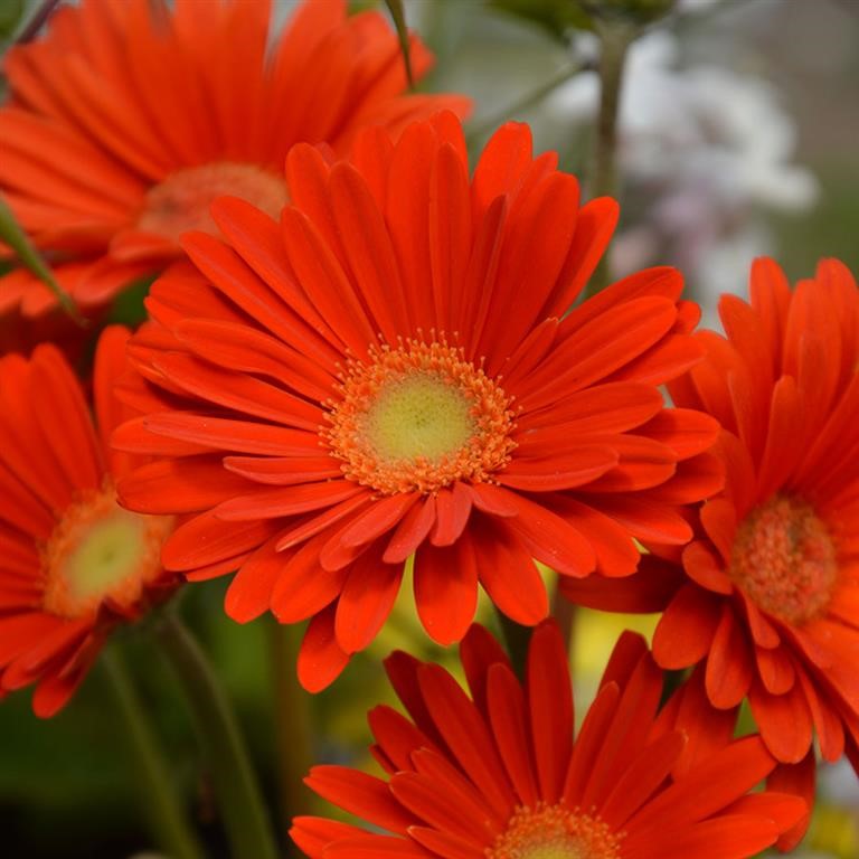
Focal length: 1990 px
Measured across, the flower disc florets at x=418, y=418 comes to 28 mm.
The distance from the camera to the flower disc florets at x=418, y=418 is 308 mm.
